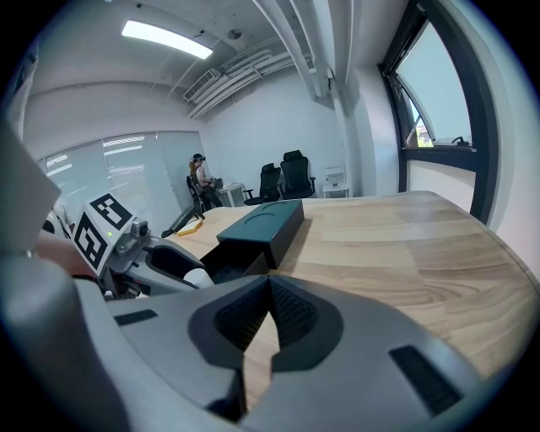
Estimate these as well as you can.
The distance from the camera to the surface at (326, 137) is 6 ft.
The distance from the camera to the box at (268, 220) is 1 ft.
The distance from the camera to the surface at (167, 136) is 7 ft.
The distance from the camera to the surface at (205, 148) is 10 ft.
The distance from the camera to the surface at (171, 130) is 7 ft.
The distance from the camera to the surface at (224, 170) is 10 ft.
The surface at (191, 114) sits 8 ft from the camera.
